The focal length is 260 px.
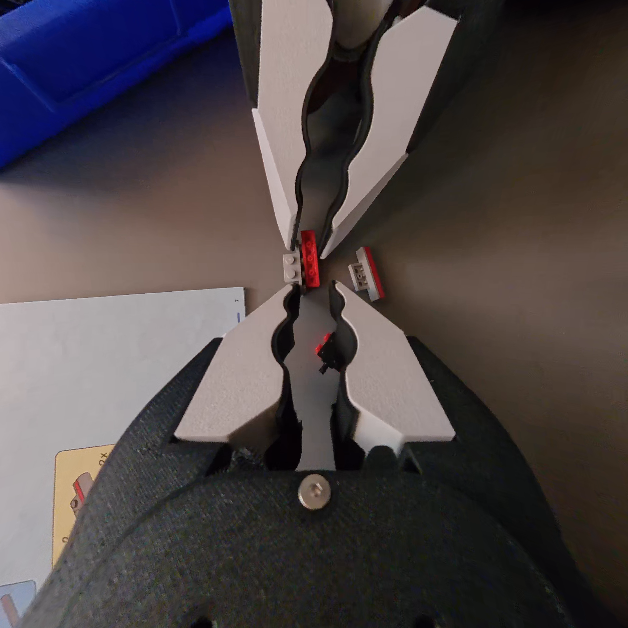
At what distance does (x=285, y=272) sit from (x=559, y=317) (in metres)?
0.178

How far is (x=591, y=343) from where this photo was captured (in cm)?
16.9

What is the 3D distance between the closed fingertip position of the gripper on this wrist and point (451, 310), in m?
0.087

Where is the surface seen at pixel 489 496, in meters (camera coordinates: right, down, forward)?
(0.035, 0.037, 0.053)

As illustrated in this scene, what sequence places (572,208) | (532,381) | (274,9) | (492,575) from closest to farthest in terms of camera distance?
(492,575) → (274,9) → (532,381) → (572,208)

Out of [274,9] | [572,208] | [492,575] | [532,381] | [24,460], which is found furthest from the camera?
[572,208]

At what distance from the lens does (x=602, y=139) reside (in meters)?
0.192

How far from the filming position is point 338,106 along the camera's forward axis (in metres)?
0.174

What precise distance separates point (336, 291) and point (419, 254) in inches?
2.98

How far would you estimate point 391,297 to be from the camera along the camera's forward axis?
0.527ft

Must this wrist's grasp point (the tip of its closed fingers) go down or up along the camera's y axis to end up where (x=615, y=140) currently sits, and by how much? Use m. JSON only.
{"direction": "up", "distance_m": 0.111}

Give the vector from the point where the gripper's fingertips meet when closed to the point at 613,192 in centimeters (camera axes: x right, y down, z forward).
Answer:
(21.3, -7.0, 3.5)

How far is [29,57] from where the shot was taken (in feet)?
0.358

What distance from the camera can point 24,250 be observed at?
0.143 metres

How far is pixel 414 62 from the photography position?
0.320 feet

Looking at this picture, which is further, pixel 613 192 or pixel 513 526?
pixel 613 192

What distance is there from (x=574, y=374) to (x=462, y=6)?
0.646 ft

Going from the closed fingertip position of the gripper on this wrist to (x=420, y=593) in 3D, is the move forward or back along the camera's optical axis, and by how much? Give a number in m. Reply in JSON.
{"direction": "back", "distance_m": 0.113}

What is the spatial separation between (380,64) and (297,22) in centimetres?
3.2

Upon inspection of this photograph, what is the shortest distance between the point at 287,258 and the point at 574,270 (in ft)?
0.625

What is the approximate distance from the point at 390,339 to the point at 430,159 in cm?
14.8

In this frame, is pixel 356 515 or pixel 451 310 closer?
pixel 356 515

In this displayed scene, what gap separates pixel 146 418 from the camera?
2.67 inches

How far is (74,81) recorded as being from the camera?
12.4cm

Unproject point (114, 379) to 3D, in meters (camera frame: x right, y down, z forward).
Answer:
(-0.104, 0.034, 0.138)

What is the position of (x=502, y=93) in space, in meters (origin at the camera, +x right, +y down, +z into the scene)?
(0.136, -0.159, 0.189)

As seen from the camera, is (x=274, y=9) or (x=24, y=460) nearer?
(x=274, y=9)
